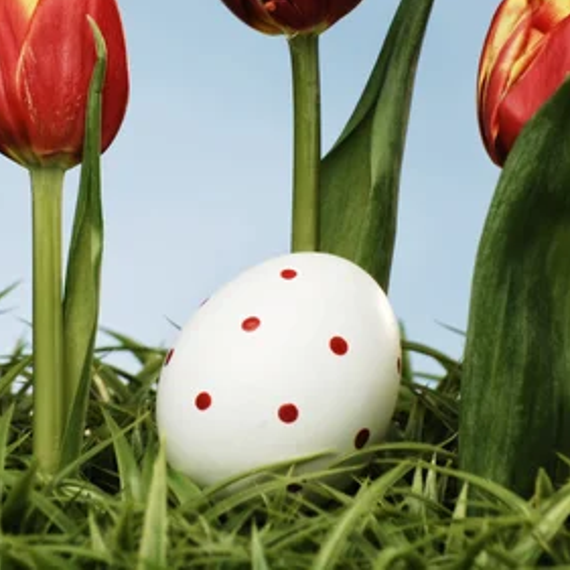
Need depth of the green tulip leaf at pixel column 86, row 264 from the camera. (in inches) Round it.
=> 21 inches.
Estimate the camera's range to the tulip stem at pixel column 47, row 317. (in inches) Round it.
=> 21 inches.
Tell me how far it is between the white easter egg at pixel column 280, row 370 and the tulip stem at pixel column 47, row 317. (in inches) Round it.
=> 2 inches.
Report the point-to-point distance between the green leaf blade at pixel column 536, row 301 and the green tulip leaf at pixel column 86, row 264. (in inches) Round it.
=> 4 inches.
Quick check: how far is the spot at pixel column 80, row 124 from the spot at pixel column 343, row 455? (in inches) Round it.
=> 4 inches.
